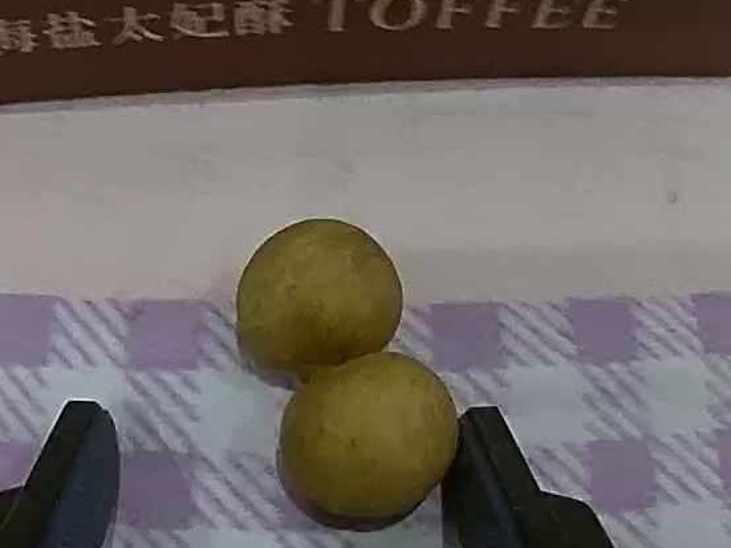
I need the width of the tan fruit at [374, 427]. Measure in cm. 2.5cm
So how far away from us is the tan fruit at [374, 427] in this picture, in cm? 10.7cm
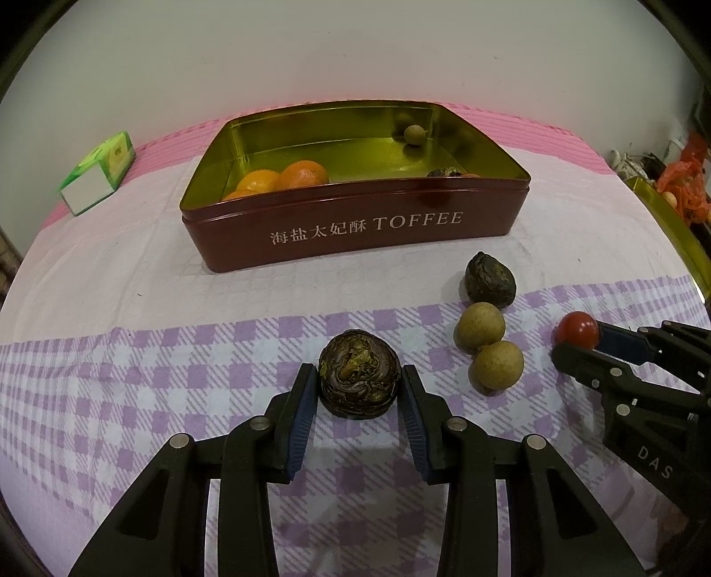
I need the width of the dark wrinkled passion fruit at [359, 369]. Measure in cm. 3.4cm
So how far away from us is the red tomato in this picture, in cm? 11.8cm
